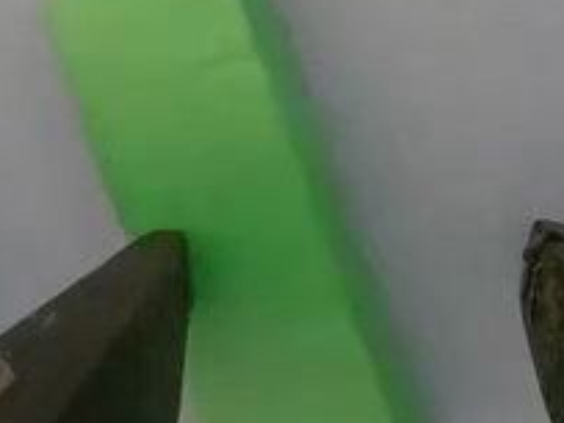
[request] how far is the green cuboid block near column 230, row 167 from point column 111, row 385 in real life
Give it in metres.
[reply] My estimate is 0.034 metres.
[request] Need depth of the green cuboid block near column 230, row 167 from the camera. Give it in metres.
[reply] Roughly 0.103 metres from the viewpoint.
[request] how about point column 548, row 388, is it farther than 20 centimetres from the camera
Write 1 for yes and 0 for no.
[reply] 0
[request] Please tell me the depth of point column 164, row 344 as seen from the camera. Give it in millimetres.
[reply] 93 millimetres from the camera.
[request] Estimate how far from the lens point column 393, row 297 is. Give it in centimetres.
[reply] Roughly 11.2 centimetres.
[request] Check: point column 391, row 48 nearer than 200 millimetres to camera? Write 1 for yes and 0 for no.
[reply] 1
